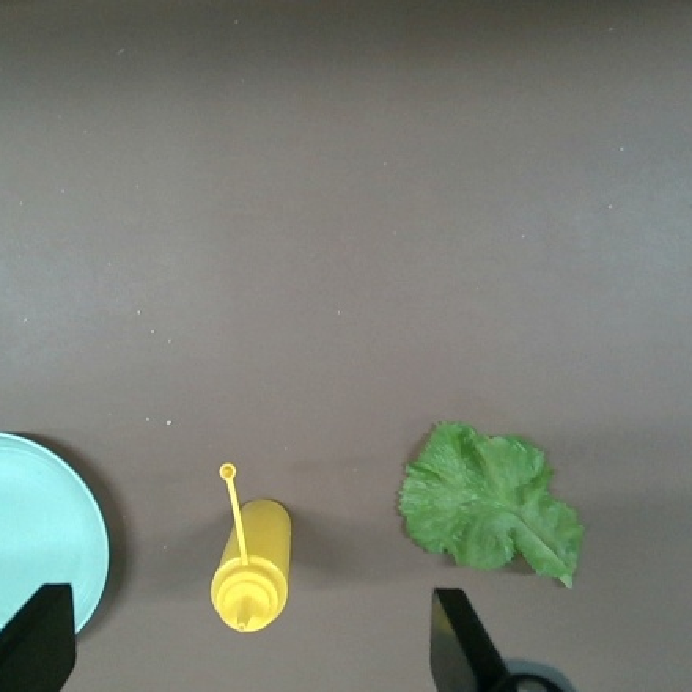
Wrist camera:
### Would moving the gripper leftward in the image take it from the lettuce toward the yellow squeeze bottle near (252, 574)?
yes

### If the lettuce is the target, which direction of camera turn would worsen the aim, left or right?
left

